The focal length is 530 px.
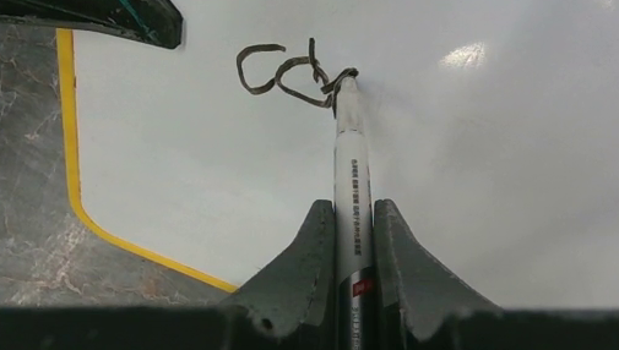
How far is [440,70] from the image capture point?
164mm

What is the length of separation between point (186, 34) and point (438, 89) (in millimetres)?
89

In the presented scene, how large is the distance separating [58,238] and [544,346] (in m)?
0.317

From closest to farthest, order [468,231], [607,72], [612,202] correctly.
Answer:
[607,72], [612,202], [468,231]

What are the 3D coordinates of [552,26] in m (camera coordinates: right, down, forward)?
(0.070, -0.043, 0.143)

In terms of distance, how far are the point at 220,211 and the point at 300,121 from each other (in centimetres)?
7.2

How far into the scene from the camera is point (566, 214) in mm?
187

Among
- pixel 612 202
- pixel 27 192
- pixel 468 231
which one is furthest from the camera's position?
pixel 27 192

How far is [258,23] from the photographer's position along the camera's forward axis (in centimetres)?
17.4

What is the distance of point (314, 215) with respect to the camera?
126 mm

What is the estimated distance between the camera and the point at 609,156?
0.540 feet

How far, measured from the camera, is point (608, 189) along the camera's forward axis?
0.569ft

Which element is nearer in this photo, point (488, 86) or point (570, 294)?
point (488, 86)

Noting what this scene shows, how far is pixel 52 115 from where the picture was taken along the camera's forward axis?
0.307m

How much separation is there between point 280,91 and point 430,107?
5.4cm

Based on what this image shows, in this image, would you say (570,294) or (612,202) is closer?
(612,202)

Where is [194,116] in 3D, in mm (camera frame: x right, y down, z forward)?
(-44, -23, 212)

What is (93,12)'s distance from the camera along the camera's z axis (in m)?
0.183

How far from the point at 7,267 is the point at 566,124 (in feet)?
0.966

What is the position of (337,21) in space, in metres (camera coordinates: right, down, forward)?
(0.009, -0.048, 0.164)

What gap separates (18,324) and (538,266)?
208mm

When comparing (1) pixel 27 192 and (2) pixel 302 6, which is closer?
(2) pixel 302 6

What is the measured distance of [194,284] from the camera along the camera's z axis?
1.015ft
